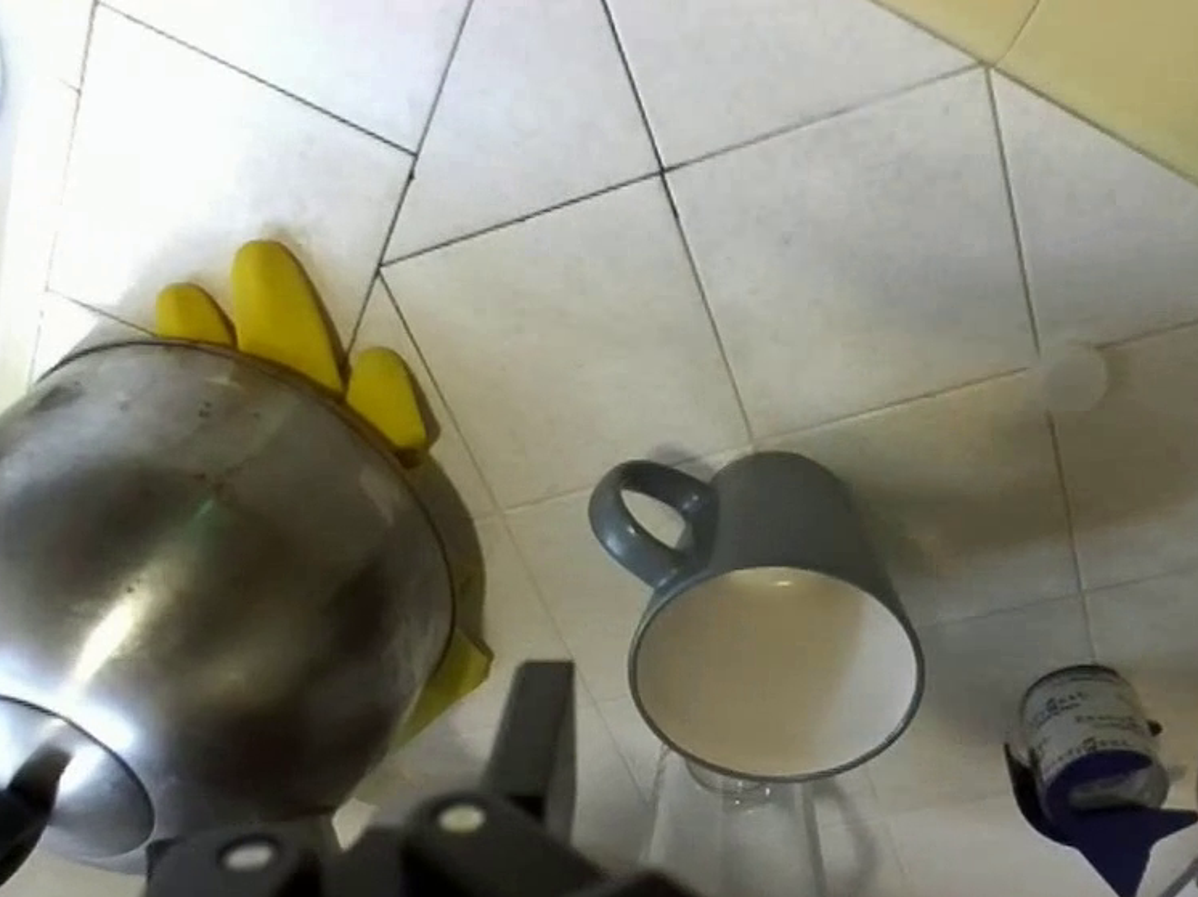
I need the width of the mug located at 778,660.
3.4 in

